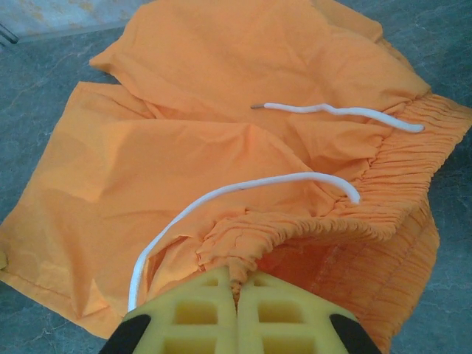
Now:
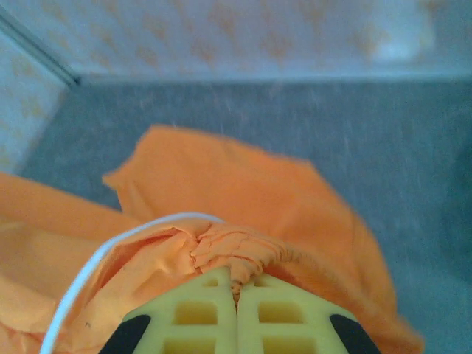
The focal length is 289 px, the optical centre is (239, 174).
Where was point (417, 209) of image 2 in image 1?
hidden
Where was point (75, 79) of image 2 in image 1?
[12, 40]
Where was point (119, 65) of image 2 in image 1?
[54, 16]
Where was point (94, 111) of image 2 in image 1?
[27, 70]
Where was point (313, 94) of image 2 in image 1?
hidden
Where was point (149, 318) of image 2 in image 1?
on the gripper
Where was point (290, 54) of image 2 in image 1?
out of view
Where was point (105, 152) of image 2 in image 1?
[37, 110]
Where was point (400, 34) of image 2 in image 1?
out of view
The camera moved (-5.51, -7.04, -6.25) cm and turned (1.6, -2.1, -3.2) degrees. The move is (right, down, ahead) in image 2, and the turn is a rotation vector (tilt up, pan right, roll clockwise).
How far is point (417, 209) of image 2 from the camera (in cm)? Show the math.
Match in image 1: hidden, so can't triangulate
Depth by eye ≈ 33.0 cm
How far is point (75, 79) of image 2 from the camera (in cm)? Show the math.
Match in image 1: (12, 40)
Lens distortion: small
Without the rotation = (12, 40) rotated by (-1.6, 2.1, 3.2) degrees = (39, 41)
Disparity in y = 41 - 79 = -38 px
Pixels from centre = 41 - 174 = -133 px
Depth = (focal length · move down - pixels from centre · move ahead) / disparity = (289 · (-7.04) - (-133) · (-6.25)) / (-38) = (-2034.56 - 831.25) / (-38) = -2865.81 / (-38) = 75.4 cm
